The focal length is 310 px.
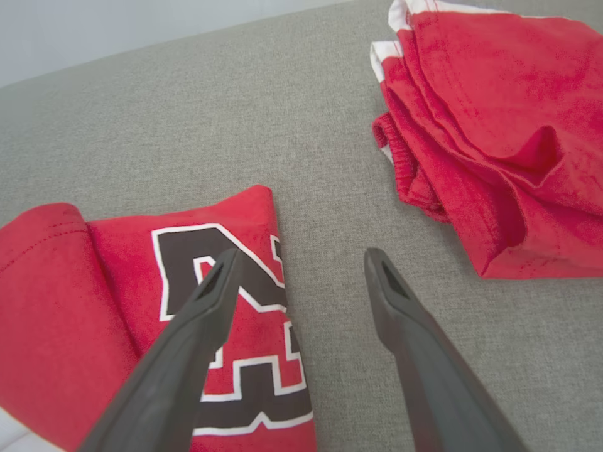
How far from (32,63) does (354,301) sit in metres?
0.69

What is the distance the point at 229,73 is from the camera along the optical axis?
0.882 feet

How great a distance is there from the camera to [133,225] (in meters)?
0.16

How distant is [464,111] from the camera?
153 mm

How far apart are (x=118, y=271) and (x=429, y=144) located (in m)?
0.16

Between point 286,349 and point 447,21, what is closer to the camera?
point 286,349

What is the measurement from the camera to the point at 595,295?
0.466 ft

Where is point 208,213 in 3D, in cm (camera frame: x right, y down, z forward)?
(-5.2, -0.7, 17.6)

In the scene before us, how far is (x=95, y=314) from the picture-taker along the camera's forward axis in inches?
5.49

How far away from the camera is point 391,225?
0.17m

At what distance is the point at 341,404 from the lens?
14.6 cm

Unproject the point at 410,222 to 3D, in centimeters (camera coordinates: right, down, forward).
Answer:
(6.1, -0.2, 17.2)

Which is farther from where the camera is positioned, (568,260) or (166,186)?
(166,186)

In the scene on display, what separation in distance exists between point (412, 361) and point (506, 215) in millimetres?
90

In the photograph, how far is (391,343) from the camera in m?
0.08

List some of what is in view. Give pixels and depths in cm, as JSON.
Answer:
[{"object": "jersey", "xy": [36, 302], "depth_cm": 13.9}]

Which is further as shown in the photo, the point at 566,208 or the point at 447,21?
the point at 447,21

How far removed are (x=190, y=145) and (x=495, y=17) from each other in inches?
8.37
